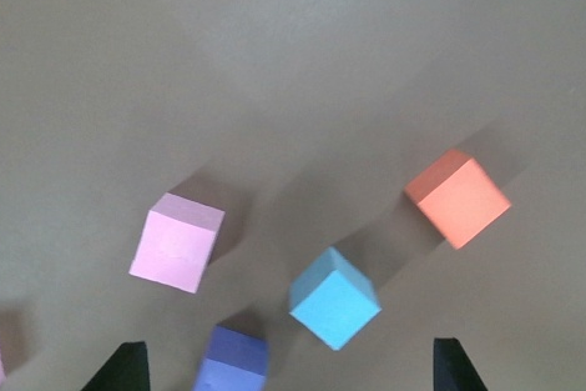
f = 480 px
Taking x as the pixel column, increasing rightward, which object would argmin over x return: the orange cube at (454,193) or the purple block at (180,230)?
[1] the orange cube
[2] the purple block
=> [2] the purple block
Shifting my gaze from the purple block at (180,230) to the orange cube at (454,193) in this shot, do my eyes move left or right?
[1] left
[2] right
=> [2] right
